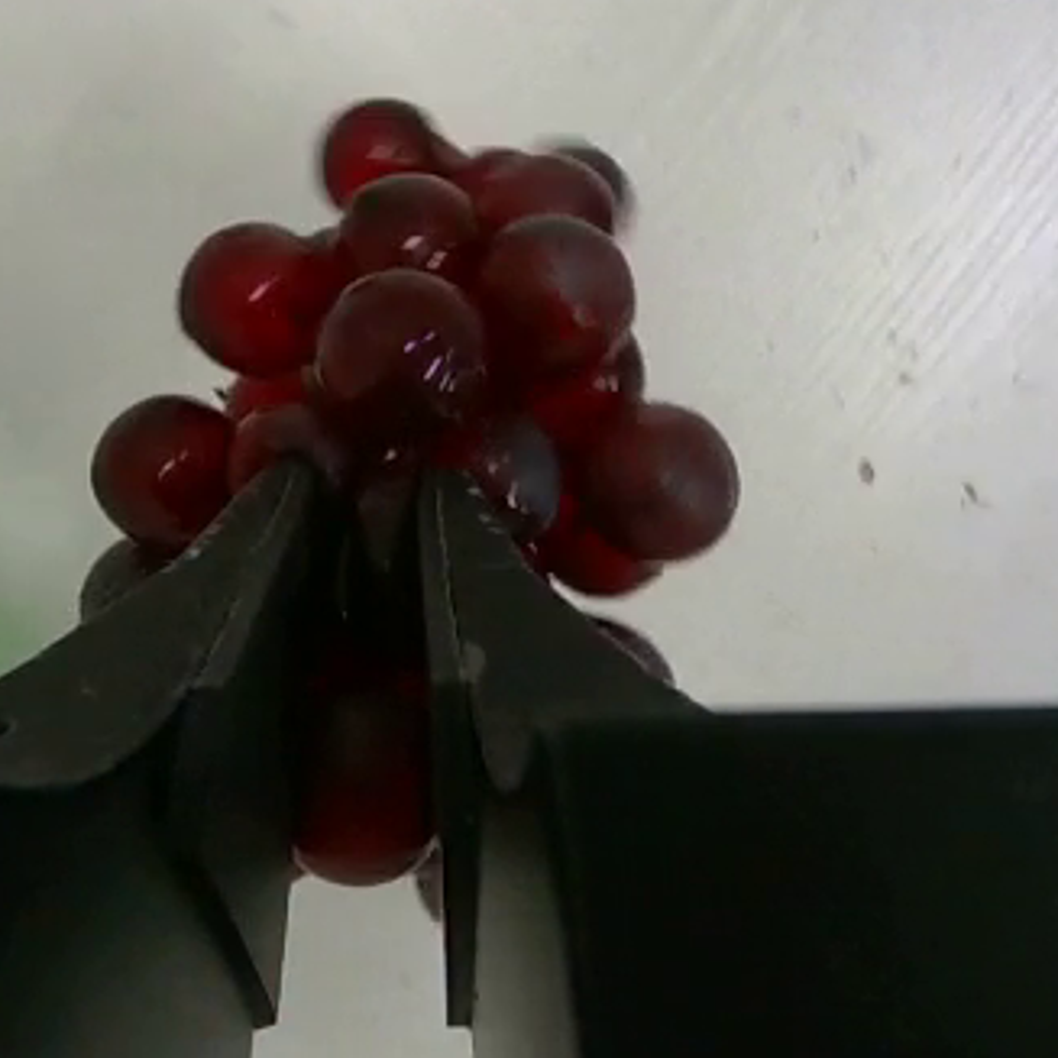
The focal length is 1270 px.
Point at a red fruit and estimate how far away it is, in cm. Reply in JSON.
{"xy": [160, 461], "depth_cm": 15.4}
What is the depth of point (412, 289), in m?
0.142
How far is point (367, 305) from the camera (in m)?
0.142
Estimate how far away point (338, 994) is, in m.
0.331
